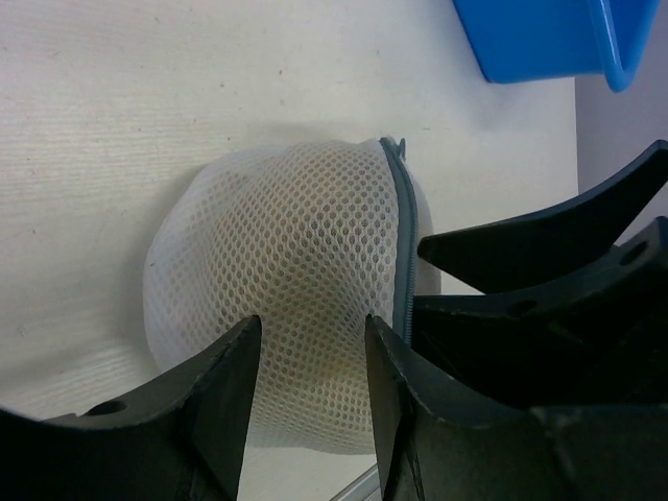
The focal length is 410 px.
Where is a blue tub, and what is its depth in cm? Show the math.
Position in the image: (523, 41)
Edge pixels: (472, 45), (643, 45)
Size in the image = 643 - 472 = 171 px
Actual size ≈ 15.9 cm
Distance from the camera = focal length * actual size / size in the image = 410 * 15.9 / 171 = 38.1 cm
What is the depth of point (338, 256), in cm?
15.9
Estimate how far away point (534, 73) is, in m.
0.389
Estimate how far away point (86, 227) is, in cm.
19.0
